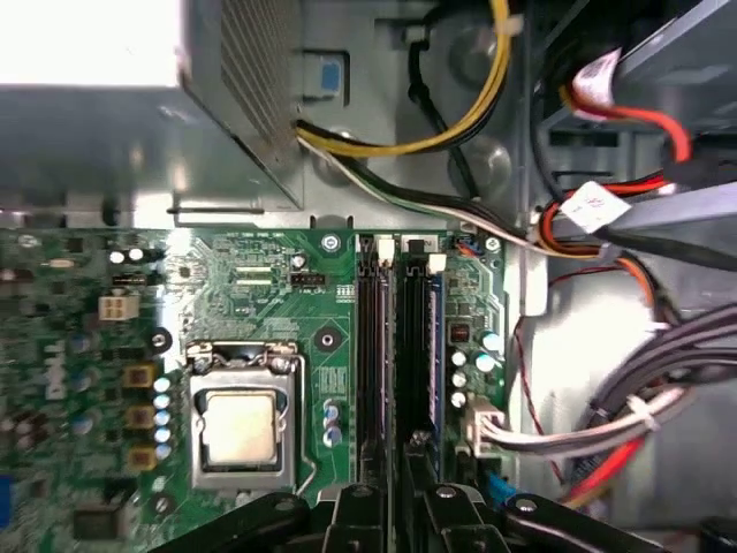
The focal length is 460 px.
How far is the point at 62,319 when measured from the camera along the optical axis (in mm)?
201

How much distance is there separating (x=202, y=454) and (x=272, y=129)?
0.478ft

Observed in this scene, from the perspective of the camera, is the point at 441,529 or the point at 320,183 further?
the point at 320,183

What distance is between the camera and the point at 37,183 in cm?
14.2

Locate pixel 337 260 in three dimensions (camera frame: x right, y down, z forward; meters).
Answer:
(-0.013, -0.010, 0.205)

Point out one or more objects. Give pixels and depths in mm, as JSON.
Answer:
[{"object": "processor", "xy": [240, 427], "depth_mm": 200}, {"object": "power supply", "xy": [93, 69], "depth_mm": 61}]

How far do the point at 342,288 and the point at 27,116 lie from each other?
14.1 centimetres

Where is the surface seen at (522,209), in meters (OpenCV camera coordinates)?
(0.073, -0.035, 0.215)

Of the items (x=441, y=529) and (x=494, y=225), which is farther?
(x=494, y=225)

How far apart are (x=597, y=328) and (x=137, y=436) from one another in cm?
22.4

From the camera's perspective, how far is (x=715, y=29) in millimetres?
120

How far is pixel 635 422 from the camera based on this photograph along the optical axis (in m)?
0.154

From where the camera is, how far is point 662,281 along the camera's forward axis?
17.7cm

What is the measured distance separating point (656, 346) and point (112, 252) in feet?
0.721

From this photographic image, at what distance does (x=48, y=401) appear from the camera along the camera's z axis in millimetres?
202

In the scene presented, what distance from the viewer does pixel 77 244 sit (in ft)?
0.658

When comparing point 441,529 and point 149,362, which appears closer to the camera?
point 441,529

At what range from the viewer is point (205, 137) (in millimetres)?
87
